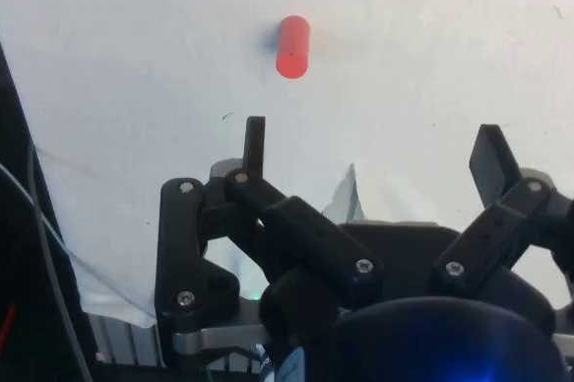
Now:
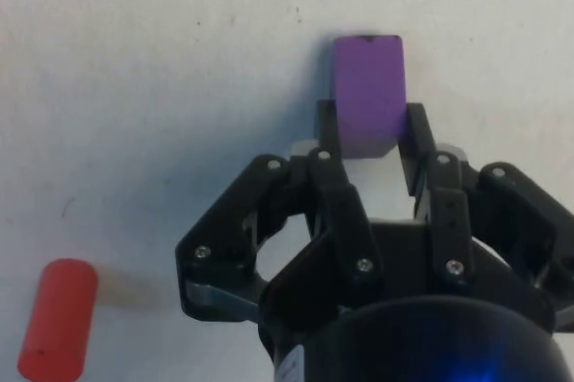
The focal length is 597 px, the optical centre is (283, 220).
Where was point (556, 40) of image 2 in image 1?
out of view
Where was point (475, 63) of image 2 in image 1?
out of view
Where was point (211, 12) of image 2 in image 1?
out of view
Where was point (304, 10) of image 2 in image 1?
out of view
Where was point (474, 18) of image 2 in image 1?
out of view
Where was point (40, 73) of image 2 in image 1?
out of view
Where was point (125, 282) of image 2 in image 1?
[322, 38]
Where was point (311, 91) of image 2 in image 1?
out of view
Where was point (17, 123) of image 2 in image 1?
out of view
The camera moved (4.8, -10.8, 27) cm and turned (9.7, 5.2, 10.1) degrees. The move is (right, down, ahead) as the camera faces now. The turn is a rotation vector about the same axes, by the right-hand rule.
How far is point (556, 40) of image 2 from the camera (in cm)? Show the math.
Same point in image 1: out of view, so can't triangulate
Depth by eye ≈ 27.4 cm
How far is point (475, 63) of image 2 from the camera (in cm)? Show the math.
Same point in image 1: out of view, so can't triangulate
Depth by eye ≈ 27.6 cm
